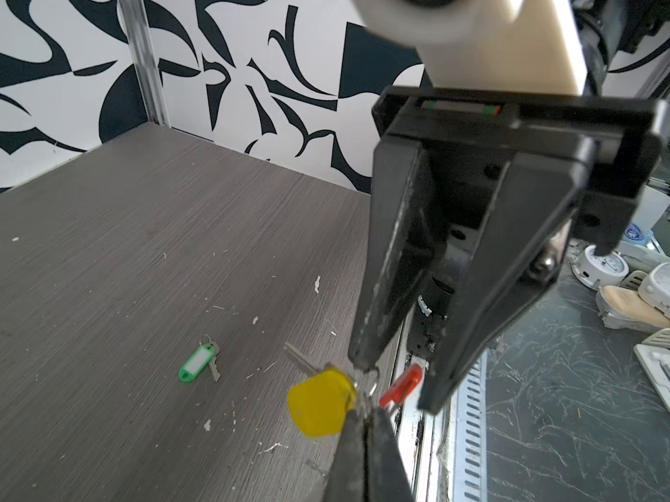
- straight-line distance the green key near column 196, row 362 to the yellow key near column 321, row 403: 14.1in
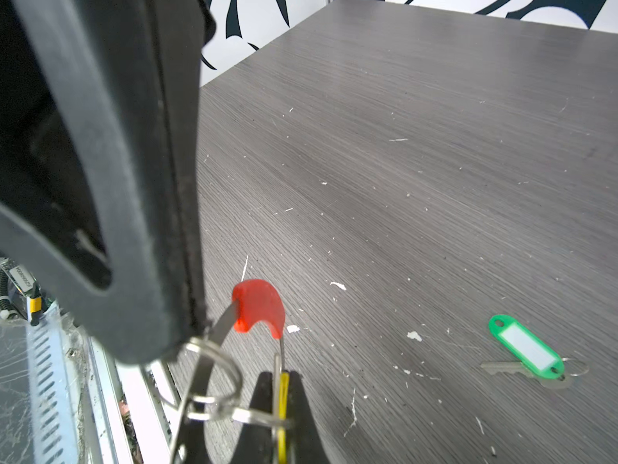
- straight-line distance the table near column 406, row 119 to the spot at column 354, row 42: 10.5in
